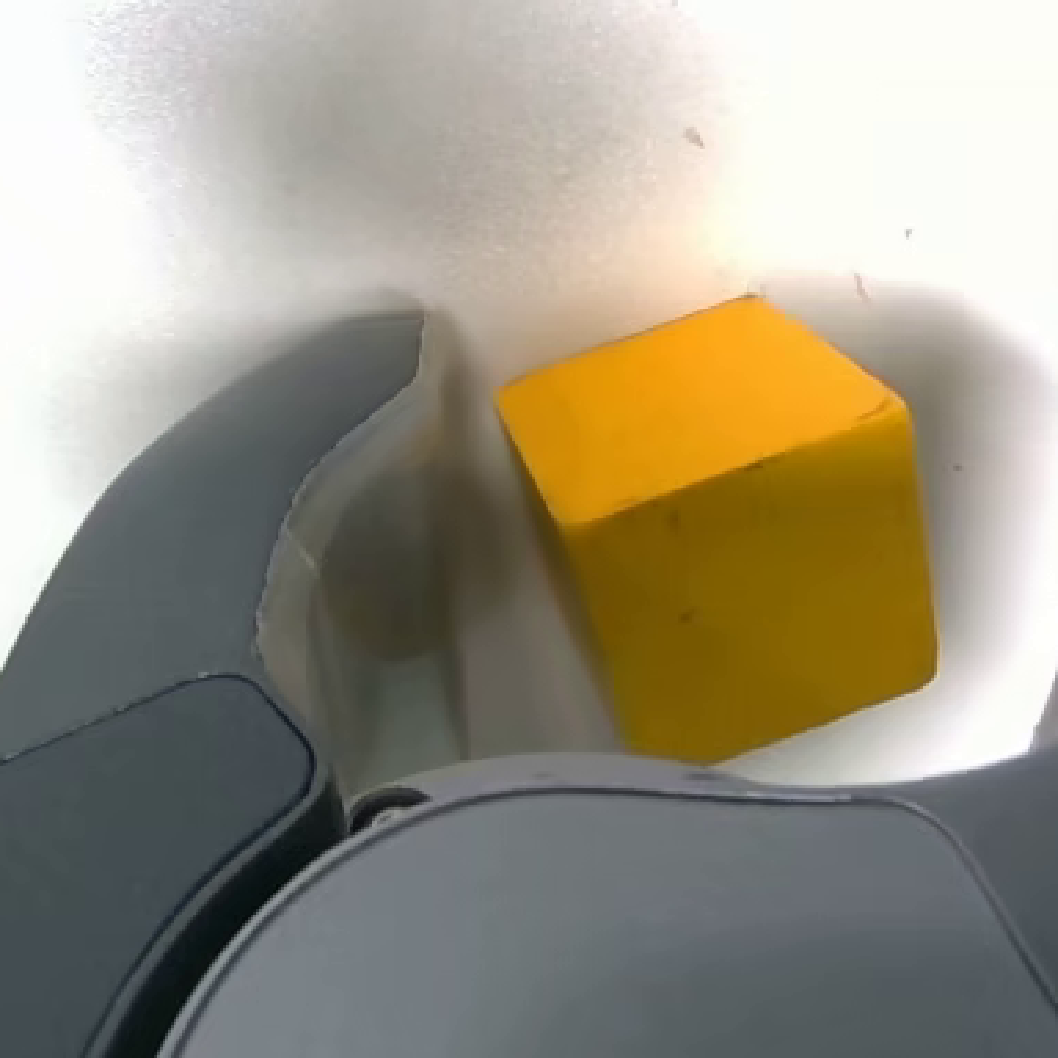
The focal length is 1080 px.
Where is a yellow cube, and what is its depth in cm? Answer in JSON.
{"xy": [728, 524], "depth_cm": 11.9}
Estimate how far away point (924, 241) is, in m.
0.15
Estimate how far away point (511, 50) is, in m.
0.13
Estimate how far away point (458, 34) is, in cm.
12.9
